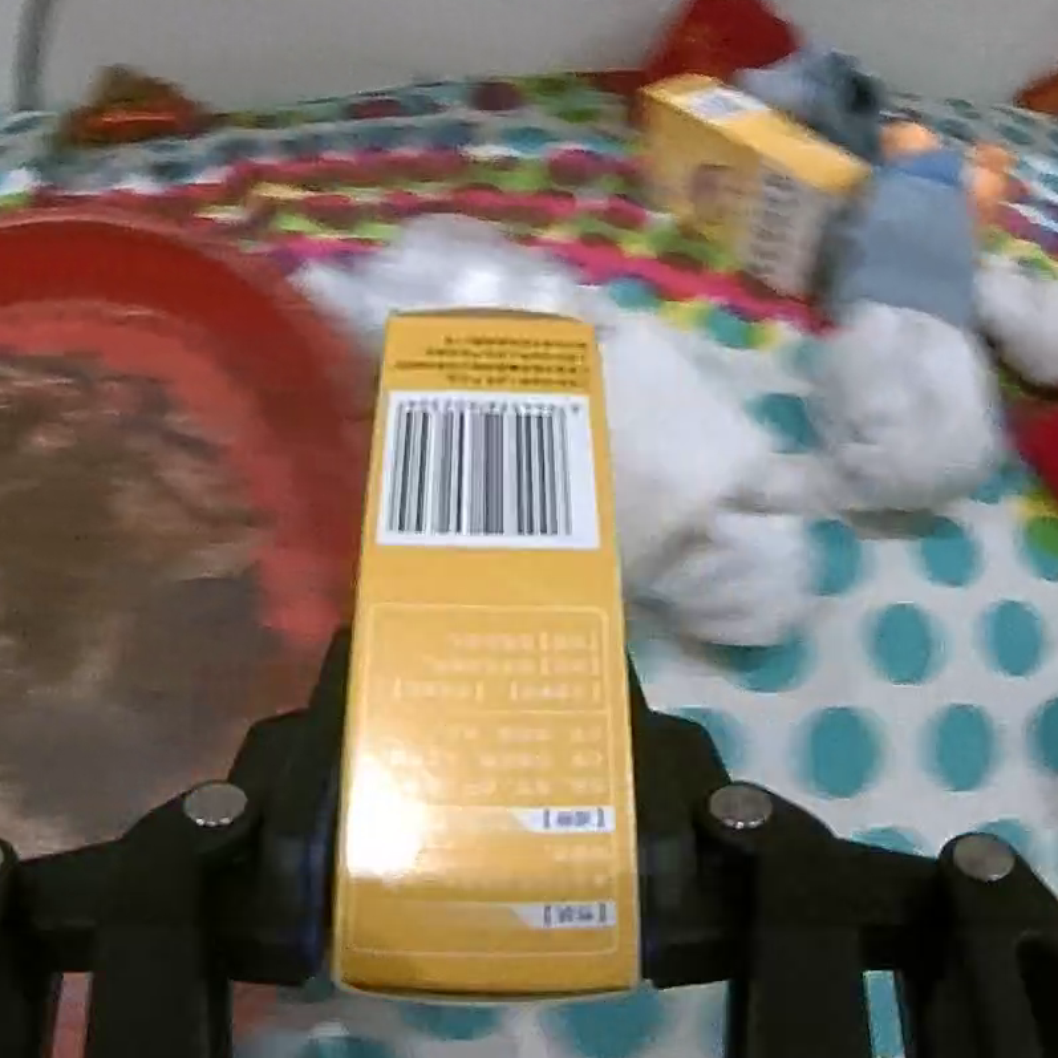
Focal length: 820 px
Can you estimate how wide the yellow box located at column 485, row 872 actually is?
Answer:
1.1in
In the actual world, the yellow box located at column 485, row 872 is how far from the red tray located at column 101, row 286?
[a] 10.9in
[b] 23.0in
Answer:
a
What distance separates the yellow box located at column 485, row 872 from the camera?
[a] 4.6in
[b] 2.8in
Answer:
b
